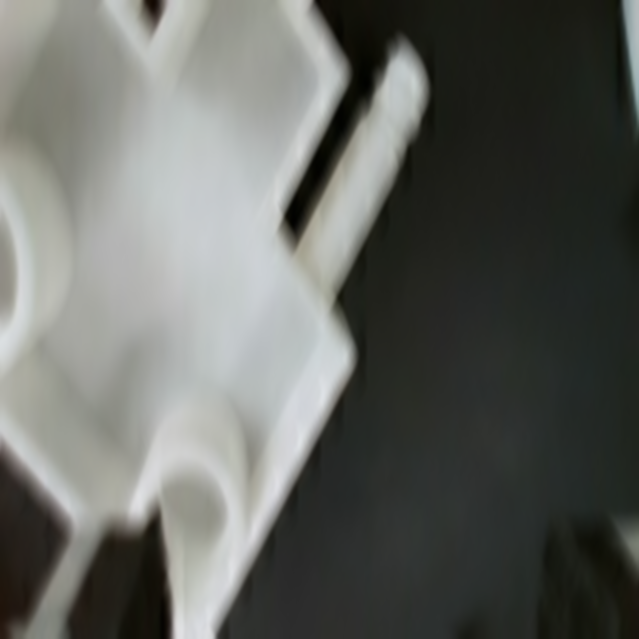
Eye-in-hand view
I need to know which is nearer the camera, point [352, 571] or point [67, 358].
point [67, 358]
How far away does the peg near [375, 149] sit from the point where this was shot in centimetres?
12.9
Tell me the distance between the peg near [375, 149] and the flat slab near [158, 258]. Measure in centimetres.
7.1
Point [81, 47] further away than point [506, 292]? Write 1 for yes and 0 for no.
0
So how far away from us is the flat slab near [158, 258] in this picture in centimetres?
14.3
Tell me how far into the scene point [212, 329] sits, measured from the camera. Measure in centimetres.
14.8
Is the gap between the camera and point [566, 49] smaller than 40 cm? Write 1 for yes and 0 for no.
1
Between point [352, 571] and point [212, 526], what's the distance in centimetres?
5.3
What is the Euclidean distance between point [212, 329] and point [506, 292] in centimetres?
10.3
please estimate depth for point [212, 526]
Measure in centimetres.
15.4
